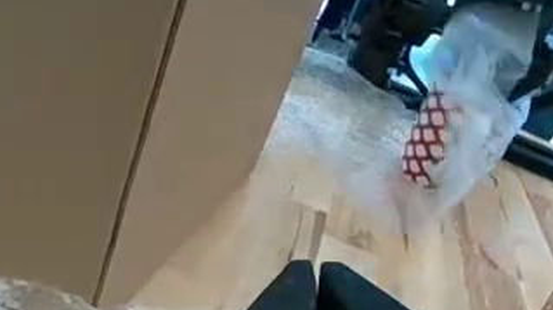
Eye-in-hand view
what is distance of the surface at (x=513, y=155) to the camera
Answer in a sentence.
I'd say 0.739 m.
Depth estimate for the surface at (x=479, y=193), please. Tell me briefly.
About 0.590 m from the camera.
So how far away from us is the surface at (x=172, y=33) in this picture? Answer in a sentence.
It's roughly 0.185 m from the lens.
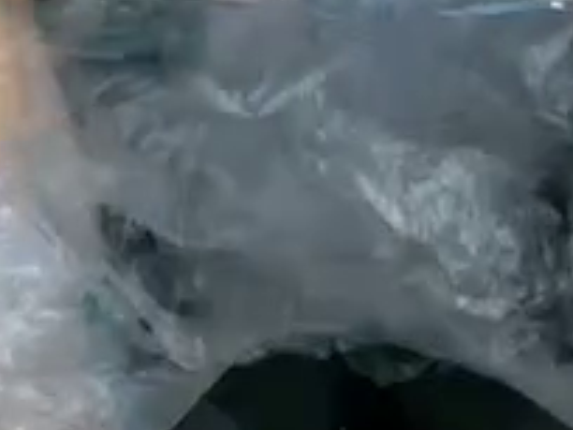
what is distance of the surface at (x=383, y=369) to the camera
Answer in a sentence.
I'd say 0.084 m.
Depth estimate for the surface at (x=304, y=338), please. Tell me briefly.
About 0.090 m from the camera.
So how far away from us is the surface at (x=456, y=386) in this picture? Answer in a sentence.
It's roughly 0.079 m from the lens.
